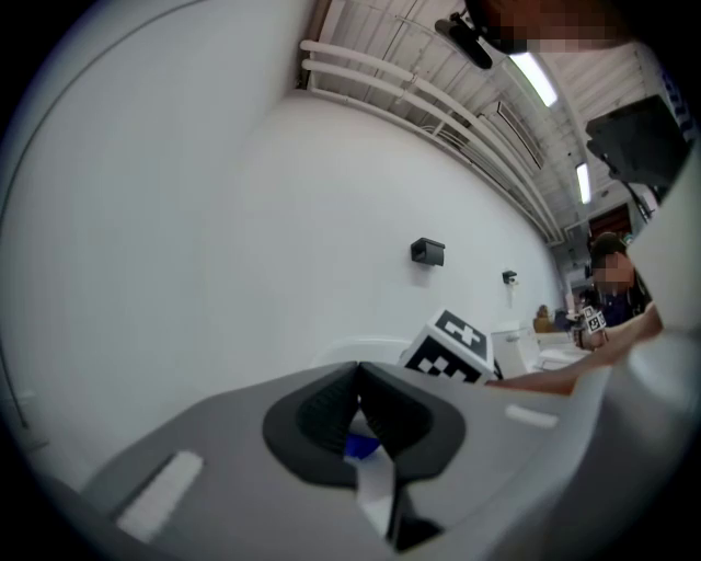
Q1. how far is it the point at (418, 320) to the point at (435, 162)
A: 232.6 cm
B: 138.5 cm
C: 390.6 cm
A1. B

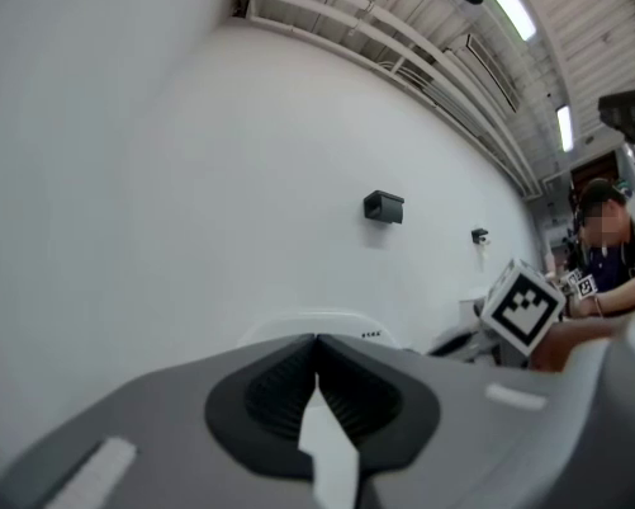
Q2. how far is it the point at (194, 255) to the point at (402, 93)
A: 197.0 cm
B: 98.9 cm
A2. A

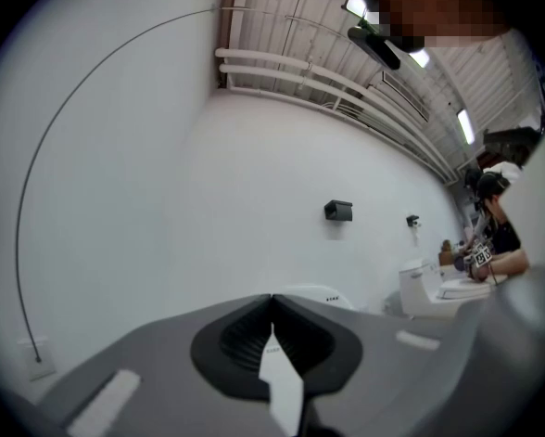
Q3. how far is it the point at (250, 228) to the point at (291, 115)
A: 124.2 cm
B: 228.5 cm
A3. A

